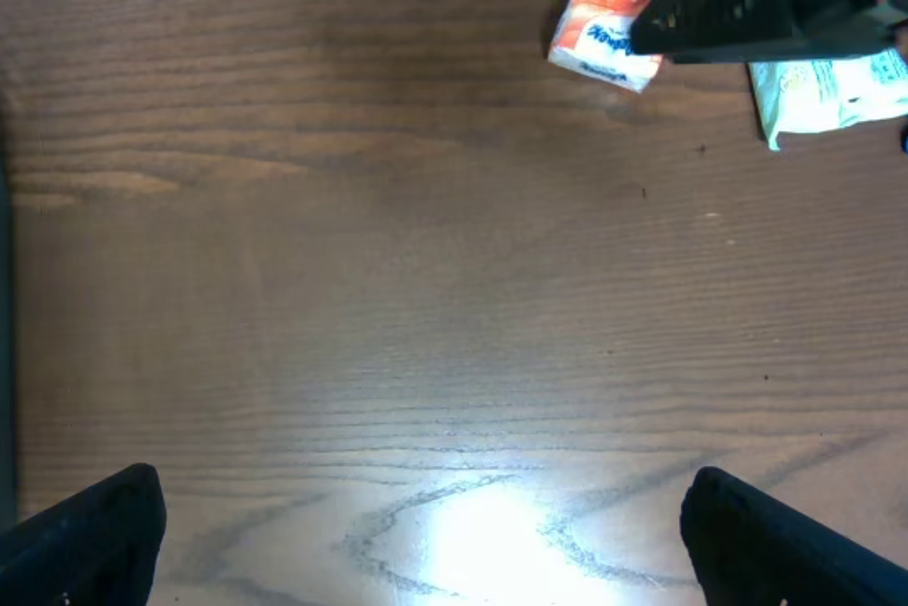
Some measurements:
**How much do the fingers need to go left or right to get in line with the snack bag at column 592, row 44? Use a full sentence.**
With respect to the gripper tips, the lateral displacement of the snack bag at column 592, row 44 is 0.09 m right.

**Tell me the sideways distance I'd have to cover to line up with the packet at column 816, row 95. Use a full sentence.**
To line the gripper up with the packet at column 816, row 95, it needs to move 0.20 m right.

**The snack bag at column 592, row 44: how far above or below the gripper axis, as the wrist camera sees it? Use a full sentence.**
In the wrist camera image, the vertical offset of the snack bag at column 592, row 44 from the gripper's pointing line is 0.07 m up.

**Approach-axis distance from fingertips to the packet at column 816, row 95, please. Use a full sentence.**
In the gripper's forward direction, the gap from the tips to the packet at column 816, row 95 measures 0.22 m.

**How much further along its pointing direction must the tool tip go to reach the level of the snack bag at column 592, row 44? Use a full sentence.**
Measured along the approach axis, the fingertips are short of the snack bag at column 592, row 44 by 0.23 m.

